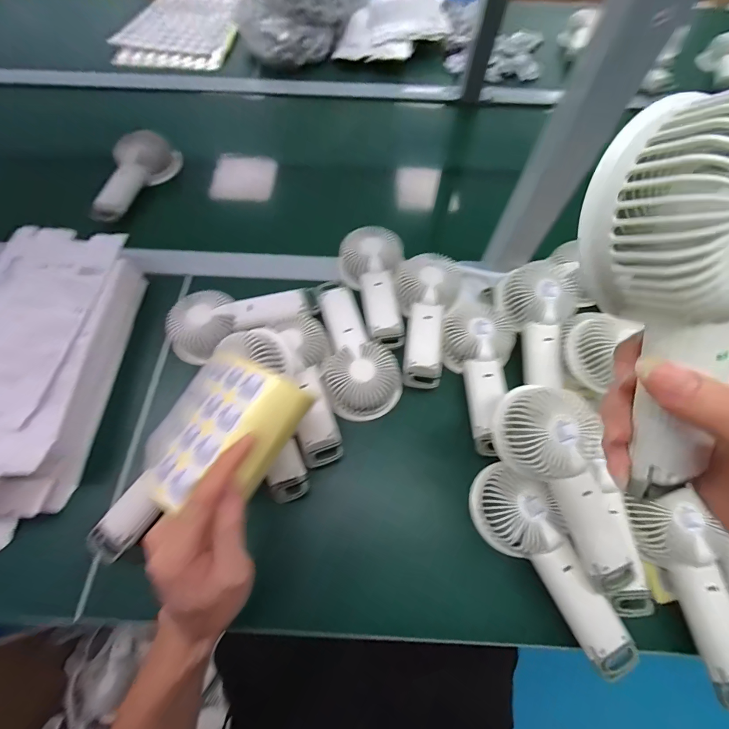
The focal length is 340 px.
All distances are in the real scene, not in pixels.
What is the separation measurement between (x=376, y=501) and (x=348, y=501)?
42mm

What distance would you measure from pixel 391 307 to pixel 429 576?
362mm

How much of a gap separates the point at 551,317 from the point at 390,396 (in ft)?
0.680

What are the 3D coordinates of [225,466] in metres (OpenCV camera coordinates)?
(-0.092, 0.068, 0.224)

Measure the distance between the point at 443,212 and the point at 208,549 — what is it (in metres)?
0.897

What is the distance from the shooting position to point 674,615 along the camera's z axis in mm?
319

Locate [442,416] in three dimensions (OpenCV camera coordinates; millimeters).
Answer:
(116, 78, 503)

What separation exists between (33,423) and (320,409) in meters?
0.284

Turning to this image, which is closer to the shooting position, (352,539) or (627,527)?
(627,527)

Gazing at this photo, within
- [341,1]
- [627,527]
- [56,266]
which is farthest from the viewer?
[341,1]

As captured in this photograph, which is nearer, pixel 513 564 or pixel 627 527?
pixel 627 527

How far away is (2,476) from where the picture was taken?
1.047ft

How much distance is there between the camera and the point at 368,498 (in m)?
0.474

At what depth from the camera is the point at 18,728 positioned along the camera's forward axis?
688mm

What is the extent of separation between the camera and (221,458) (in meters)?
0.226

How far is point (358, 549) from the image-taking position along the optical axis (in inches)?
17.95

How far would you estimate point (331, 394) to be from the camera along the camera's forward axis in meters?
0.372

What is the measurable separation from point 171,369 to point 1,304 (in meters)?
0.188

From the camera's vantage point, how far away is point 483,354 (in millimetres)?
390

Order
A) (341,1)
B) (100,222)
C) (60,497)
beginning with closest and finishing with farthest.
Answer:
1. (60,497)
2. (100,222)
3. (341,1)

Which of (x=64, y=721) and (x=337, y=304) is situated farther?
(x=64, y=721)

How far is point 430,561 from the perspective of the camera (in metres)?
0.461

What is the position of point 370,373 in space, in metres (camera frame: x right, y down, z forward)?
(0.007, 0.009, 0.376)
